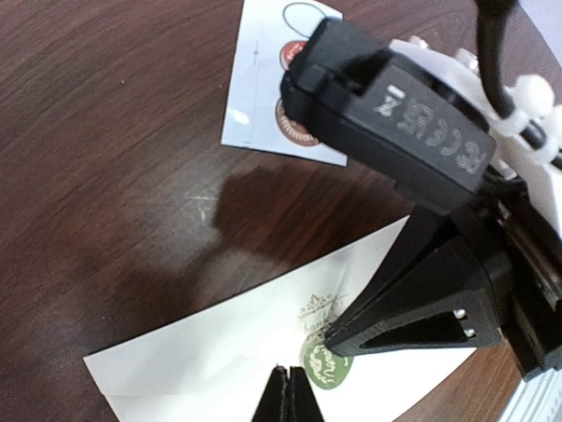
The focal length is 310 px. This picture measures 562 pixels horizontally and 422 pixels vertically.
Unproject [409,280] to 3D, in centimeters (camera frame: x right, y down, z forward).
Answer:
(4.7, 2.5, 10.6)

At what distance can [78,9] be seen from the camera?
5.13 inches

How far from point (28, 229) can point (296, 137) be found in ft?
0.455

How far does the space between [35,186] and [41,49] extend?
7.9 cm

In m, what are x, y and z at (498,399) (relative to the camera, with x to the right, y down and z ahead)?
(0.180, 0.155, 0.184)

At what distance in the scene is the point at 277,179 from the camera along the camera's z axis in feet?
0.497

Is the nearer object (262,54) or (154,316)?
(154,316)

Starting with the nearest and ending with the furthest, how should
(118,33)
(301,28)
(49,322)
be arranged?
1. (49,322)
2. (118,33)
3. (301,28)

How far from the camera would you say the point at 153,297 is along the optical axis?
125 millimetres

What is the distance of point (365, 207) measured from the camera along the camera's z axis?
0.541 feet

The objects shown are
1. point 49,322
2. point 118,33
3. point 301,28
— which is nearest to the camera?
point 49,322

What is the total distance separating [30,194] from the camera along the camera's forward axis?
0.113 metres

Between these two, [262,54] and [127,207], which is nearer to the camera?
[127,207]

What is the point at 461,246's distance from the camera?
0.092 meters

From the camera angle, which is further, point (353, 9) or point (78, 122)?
point (353, 9)

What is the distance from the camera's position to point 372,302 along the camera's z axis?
0.394 feet

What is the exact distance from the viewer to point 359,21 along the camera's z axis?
189 mm

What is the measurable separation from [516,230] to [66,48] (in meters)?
0.218

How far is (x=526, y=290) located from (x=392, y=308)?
5.0 cm

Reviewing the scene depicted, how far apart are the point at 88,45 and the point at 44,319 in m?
0.139

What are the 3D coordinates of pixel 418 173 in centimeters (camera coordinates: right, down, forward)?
(2.9, -0.8, 6.2)

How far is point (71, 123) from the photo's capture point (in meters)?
0.124

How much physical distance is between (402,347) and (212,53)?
0.176m
